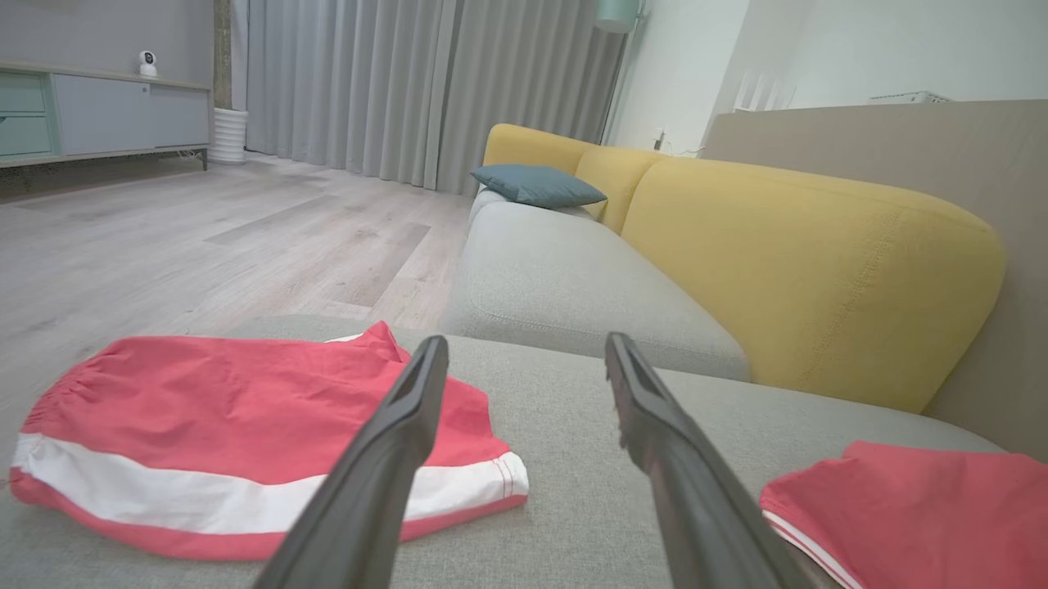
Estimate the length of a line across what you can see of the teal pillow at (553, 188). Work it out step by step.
Physical span ≈ 64.6 cm
Opposite edges: (472, 172), (606, 199)
Span in pixels = √((606 - 472)² + (199 - 172)²) = 137 px
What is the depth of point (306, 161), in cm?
350.7
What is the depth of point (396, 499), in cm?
6.8
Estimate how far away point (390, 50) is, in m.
3.227
